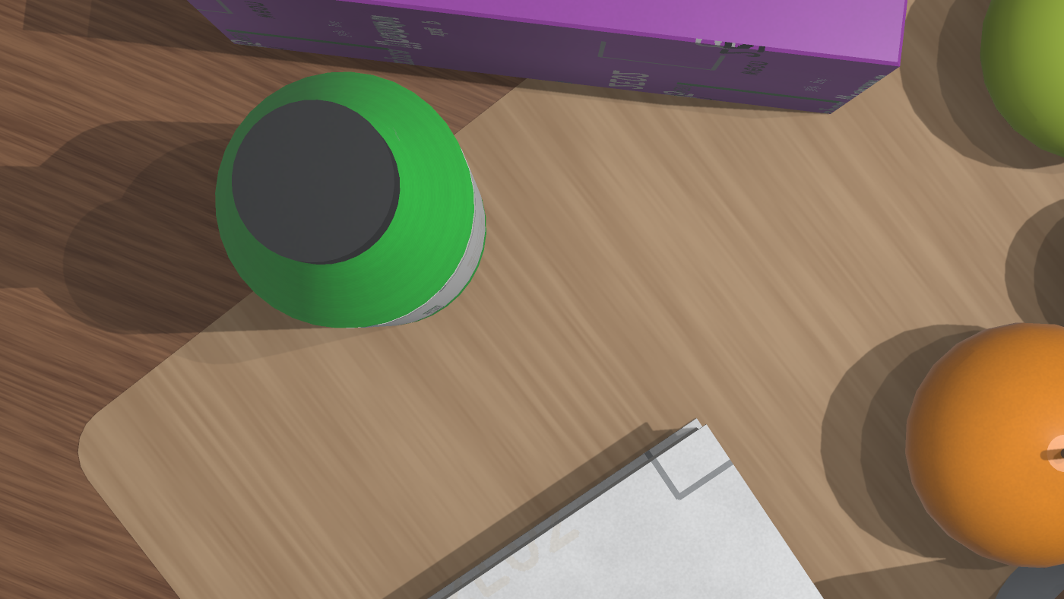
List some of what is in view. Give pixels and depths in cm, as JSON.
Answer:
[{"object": "bottle", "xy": [349, 204], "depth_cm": 30.7}]

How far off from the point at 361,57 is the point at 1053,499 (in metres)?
0.218

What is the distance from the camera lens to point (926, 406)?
1.414ft

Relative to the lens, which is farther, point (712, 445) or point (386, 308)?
point (712, 445)

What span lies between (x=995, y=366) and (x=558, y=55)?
135 millimetres

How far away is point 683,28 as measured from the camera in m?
0.379

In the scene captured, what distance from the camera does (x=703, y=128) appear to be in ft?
1.539

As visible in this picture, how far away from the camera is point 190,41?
47.0 cm

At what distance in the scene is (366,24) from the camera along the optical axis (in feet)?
1.342

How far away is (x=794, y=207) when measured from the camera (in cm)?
46.9

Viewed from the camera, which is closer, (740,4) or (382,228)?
(382,228)

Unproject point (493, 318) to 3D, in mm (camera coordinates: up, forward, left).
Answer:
(-5, 469, 11)

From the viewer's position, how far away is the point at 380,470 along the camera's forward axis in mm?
468

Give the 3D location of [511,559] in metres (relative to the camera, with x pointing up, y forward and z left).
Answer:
(-0.069, 0.441, 0.005)

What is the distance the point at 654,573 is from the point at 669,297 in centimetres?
7.8

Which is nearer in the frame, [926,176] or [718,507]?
[718,507]

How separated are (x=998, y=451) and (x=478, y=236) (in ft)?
0.456

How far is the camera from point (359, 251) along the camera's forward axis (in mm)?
314
